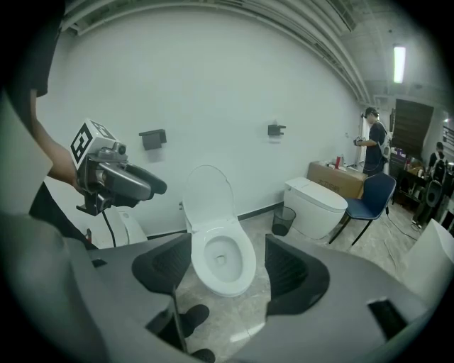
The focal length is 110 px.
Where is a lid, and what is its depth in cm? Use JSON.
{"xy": [208, 194], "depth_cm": 71.6}
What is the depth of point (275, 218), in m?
1.043
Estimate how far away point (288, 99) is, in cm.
95.6
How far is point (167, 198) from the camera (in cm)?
91.7
